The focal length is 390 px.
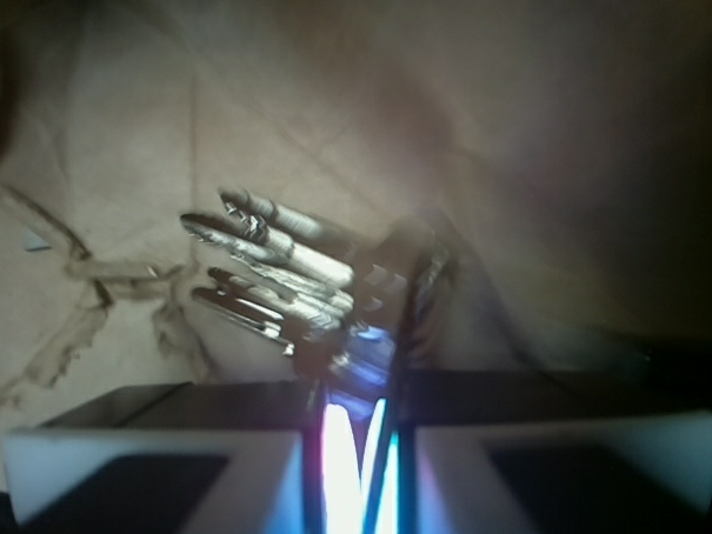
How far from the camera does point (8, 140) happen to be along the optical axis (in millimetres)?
76

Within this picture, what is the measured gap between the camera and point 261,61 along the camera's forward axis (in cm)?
8.9

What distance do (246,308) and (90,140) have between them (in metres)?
0.054

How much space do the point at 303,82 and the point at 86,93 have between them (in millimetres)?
51

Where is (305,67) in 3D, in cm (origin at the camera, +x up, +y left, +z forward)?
(4.6, 1.2, 8.8)

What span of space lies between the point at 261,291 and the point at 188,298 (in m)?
0.016

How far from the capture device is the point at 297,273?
88 millimetres

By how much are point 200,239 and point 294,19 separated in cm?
5.4

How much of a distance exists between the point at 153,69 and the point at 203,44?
0.044 feet

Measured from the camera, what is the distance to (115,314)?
0.268 ft

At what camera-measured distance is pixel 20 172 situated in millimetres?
78

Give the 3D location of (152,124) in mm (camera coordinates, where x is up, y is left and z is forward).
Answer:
(34, 48, 88)

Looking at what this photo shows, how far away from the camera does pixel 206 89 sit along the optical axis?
91mm

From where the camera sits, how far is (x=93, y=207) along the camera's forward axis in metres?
0.083

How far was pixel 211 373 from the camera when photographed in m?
0.083

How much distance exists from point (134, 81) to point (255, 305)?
6.1 cm

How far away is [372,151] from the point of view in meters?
0.091

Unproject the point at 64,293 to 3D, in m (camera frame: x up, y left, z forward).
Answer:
(-0.006, 0.064, 0.080)
